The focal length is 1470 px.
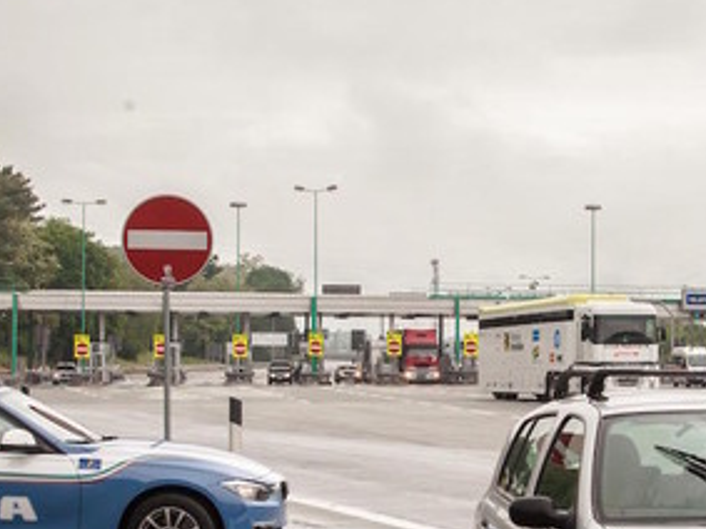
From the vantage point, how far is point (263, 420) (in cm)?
3344

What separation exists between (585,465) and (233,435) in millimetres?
9696

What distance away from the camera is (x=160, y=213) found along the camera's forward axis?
44.2 ft

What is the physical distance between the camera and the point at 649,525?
553 cm

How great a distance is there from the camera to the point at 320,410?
39094 millimetres

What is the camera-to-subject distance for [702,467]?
5.93 metres

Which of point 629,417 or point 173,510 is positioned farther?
point 173,510

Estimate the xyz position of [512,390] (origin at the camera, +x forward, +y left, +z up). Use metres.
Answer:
(52.79, -5.77, -4.55)

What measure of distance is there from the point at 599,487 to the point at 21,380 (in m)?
72.4

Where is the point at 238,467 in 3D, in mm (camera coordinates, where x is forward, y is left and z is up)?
(10471, 806, -1442)

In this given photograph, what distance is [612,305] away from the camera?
45259 millimetres

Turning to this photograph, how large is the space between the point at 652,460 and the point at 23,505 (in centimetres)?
526

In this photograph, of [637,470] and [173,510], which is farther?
[173,510]

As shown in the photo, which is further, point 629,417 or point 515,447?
point 515,447

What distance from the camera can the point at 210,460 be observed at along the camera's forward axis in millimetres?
10422

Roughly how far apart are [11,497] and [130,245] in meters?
3.96

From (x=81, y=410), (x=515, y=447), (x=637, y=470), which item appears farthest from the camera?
(x=81, y=410)

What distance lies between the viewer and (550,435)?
678 cm

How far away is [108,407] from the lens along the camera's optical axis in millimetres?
39924

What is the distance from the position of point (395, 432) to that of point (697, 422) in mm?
22497

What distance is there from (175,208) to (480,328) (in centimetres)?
4519

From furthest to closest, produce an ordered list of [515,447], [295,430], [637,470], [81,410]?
[81,410]
[295,430]
[515,447]
[637,470]

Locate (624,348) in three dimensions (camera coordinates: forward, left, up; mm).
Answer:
(44455, -8304, -2545)
